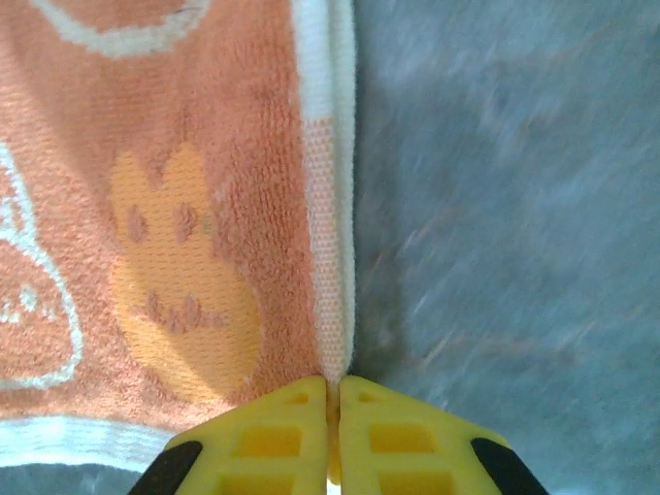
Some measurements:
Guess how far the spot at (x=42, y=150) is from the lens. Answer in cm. approx. 9.5 cm
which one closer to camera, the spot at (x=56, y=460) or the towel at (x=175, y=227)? the towel at (x=175, y=227)
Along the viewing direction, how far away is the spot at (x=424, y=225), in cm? approx. 7.9 cm
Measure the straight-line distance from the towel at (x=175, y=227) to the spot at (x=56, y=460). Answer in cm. approx. 8.8 cm
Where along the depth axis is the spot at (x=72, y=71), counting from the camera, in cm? approx. 8.8 cm
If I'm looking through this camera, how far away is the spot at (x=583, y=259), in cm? approx. 7.3 cm
